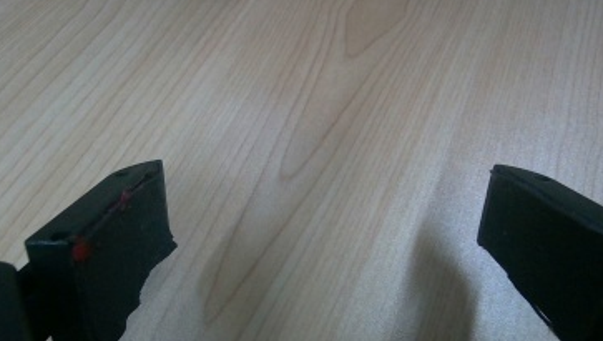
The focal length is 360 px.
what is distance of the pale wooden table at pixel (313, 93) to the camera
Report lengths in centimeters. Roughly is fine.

It's about 14 centimeters away.

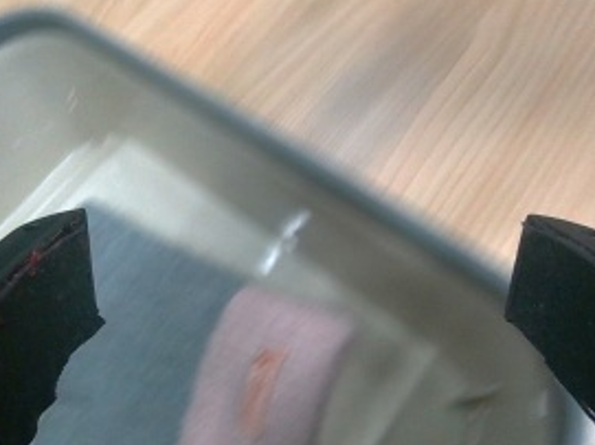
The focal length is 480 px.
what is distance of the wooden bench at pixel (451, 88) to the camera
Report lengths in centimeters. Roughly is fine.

It's about 27 centimeters away.

